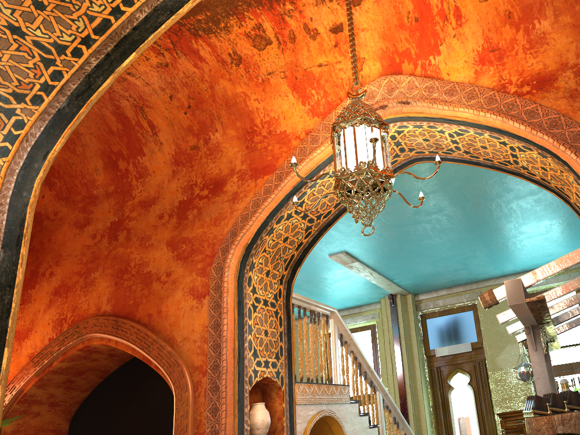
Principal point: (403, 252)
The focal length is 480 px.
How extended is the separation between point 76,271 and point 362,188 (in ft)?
13.9

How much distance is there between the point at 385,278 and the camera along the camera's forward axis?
1075cm

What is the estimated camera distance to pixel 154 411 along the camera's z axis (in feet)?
19.3

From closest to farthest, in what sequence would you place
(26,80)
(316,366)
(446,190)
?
(26,80) → (316,366) → (446,190)

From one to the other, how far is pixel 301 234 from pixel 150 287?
1.75 m

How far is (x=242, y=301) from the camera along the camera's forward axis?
5.12m

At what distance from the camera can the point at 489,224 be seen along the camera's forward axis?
8494 mm

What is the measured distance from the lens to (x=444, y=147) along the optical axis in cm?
551

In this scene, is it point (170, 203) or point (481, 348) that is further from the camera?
point (481, 348)

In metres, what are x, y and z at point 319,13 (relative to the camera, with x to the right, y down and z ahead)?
(-0.88, -2.31, 4.69)

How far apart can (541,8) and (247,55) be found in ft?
9.71

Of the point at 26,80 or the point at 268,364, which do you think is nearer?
the point at 26,80

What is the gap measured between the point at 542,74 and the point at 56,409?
6.86 meters

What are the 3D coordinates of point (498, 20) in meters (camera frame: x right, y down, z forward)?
(0.84, -2.19, 4.57)

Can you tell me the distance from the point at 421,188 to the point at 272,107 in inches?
94.7

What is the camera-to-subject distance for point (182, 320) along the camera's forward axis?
202 inches

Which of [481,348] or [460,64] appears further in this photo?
[481,348]

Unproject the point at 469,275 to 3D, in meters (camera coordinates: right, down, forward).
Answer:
(1.51, 0.56, 11.51)

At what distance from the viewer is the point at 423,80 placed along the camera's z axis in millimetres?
4802

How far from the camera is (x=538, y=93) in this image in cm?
451

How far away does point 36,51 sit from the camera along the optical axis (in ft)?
9.53

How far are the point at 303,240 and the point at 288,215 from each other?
1.83 ft

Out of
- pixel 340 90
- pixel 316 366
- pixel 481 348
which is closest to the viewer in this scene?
pixel 340 90
